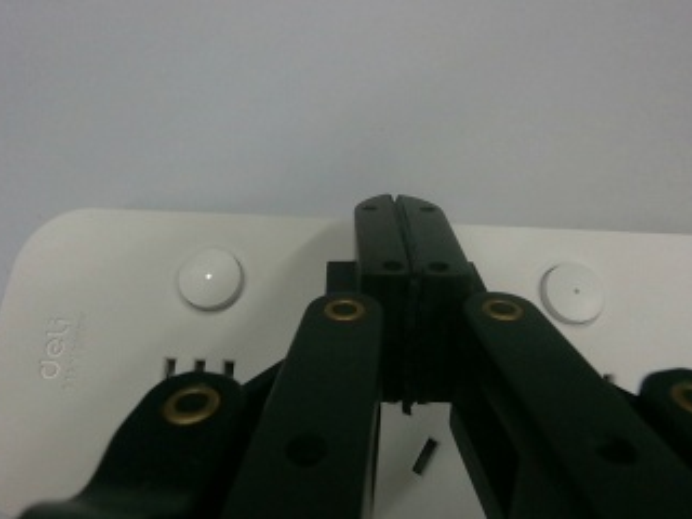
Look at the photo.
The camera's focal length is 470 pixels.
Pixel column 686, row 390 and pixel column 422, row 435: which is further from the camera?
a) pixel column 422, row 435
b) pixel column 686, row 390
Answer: a
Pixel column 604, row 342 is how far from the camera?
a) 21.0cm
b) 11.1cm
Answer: b
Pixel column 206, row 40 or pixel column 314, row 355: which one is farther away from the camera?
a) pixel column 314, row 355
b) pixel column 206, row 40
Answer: b
